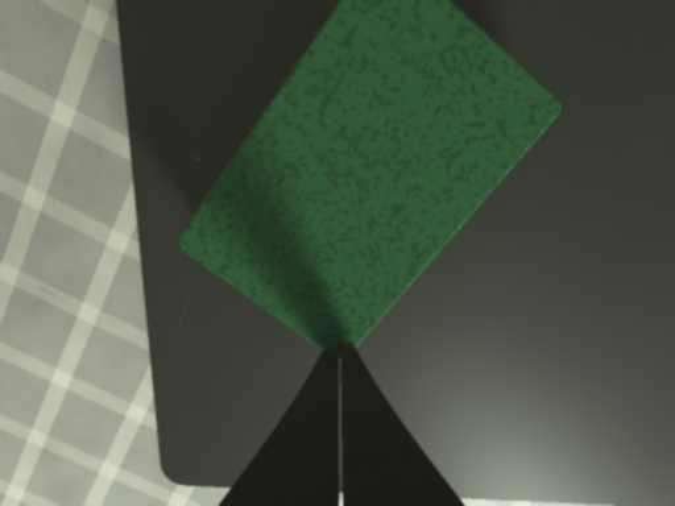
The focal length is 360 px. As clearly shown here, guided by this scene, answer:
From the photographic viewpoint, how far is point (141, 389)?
0.543ft

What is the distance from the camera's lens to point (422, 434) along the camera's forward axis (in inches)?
6.57

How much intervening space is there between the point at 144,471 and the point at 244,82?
7.26 inches

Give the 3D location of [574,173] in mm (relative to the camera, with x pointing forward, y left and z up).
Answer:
(139, -91, 31)

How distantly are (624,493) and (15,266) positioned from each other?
0.29 metres

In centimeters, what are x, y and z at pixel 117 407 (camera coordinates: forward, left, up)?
(16.8, 10.2, -7.2)

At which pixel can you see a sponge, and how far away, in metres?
[367,164], 0.114 metres

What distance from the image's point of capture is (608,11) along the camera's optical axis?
4.97 inches

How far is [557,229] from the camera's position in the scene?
14.4 cm

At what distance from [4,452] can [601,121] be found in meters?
0.30

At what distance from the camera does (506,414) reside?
164mm

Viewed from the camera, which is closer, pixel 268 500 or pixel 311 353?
pixel 268 500

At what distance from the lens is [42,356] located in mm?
163

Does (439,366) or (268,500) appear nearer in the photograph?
(268,500)

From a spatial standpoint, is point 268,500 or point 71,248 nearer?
point 268,500

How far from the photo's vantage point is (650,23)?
127 millimetres

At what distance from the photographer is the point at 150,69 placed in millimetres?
134
